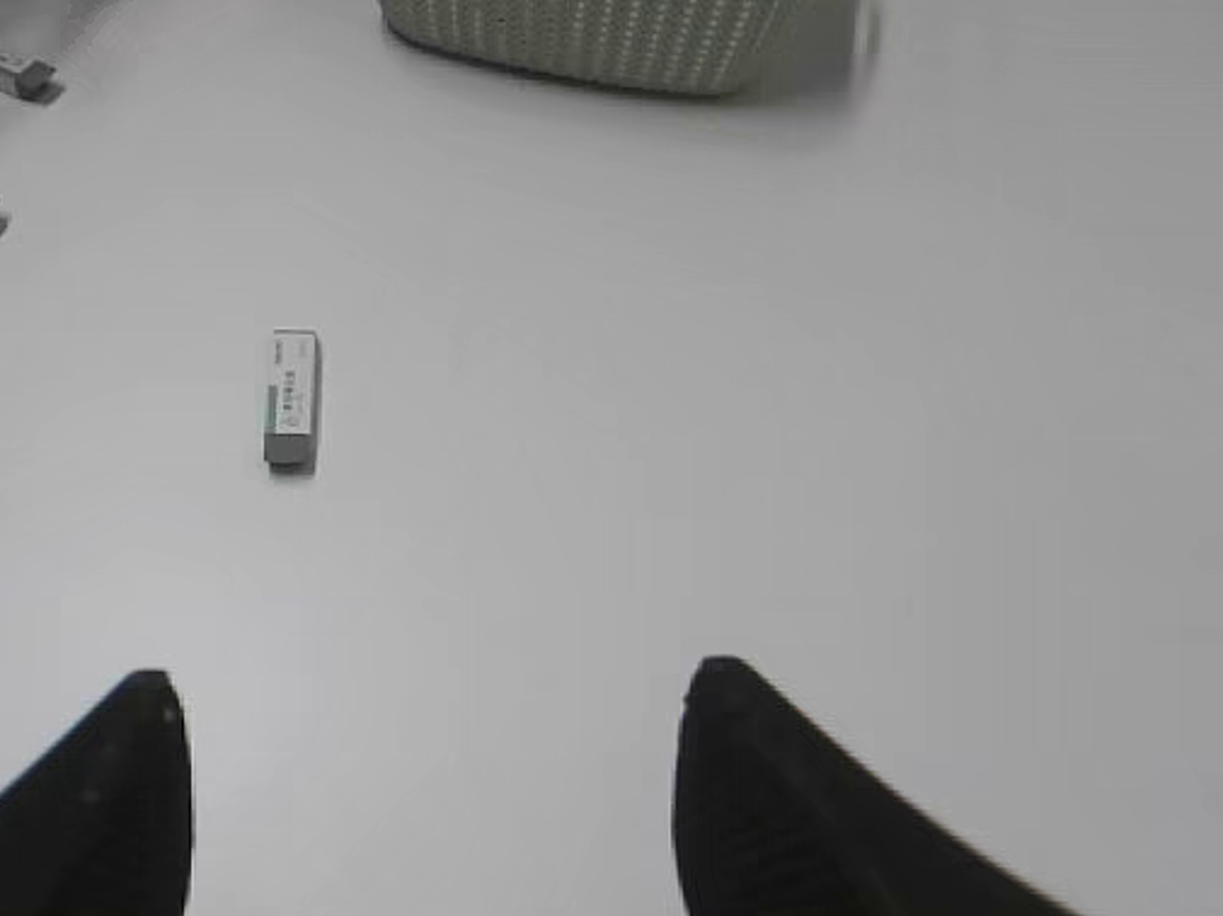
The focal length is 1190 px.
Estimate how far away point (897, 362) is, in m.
0.437
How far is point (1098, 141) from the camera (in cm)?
50.9
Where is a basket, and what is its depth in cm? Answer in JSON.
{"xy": [667, 35], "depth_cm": 48.1}
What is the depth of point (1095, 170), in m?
0.499
